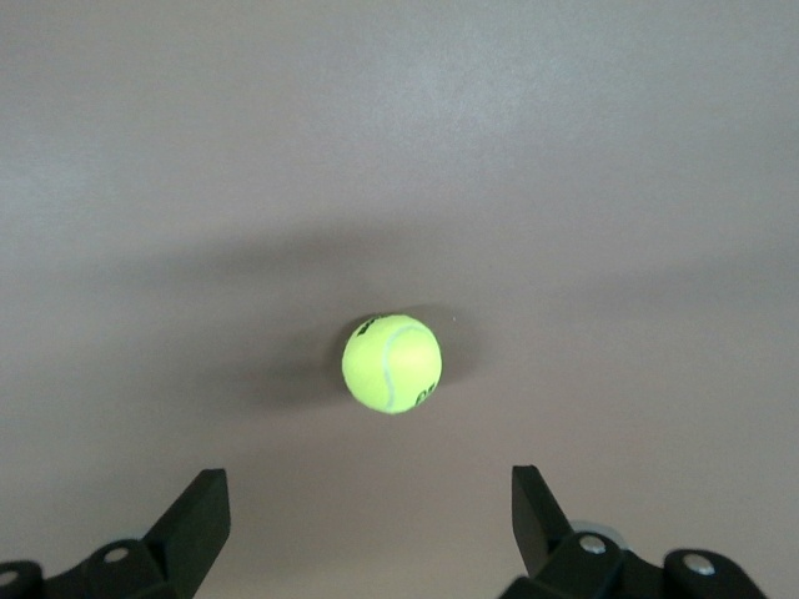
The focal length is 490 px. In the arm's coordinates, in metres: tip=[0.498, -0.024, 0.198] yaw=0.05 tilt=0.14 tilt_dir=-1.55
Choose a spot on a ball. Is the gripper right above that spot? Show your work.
Ball: pixel (393, 365)
Where the gripper would land: (385, 316)
Gap right in the picture ≈ 0.006 m
Gap up in the picture ≈ -0.025 m
Picture right, in the arm's axes = (cos(yaw), sin(yaw)) = (cos(0.05), sin(0.05)) = (0.999, 0.050)
Picture up, in the arm's axes = (-sin(yaw), cos(yaw)) = (-0.050, 0.999)
Move = gap right × picture right + gap up × picture up = 0.006 × (0.999, 0.050) + (-0.025) × (-0.050, 0.999) = (0.007, -0.025) m
Target = tip + move = (0.498, -0.024) + (0.007, -0.025) = (0.505, -0.049) m
Length of the move = √(0.007² + (-0.025)²) = 0.026 m
Lined up (within 0.02 m)? 0.026 ≥ 0.02, so no
